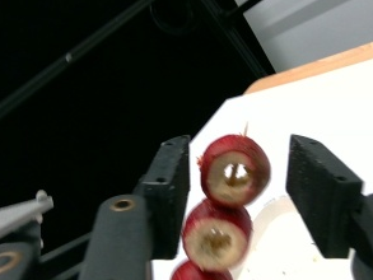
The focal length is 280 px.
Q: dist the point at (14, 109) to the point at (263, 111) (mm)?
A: 1010 mm
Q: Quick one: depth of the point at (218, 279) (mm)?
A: 121 mm
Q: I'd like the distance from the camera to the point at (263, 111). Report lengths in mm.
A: 470 mm
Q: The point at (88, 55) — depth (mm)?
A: 1231 mm
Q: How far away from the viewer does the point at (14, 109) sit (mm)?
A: 1113 mm
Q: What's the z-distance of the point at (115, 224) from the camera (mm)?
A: 64 mm
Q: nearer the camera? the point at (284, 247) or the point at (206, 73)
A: the point at (284, 247)
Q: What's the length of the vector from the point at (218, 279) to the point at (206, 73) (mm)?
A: 1440 mm
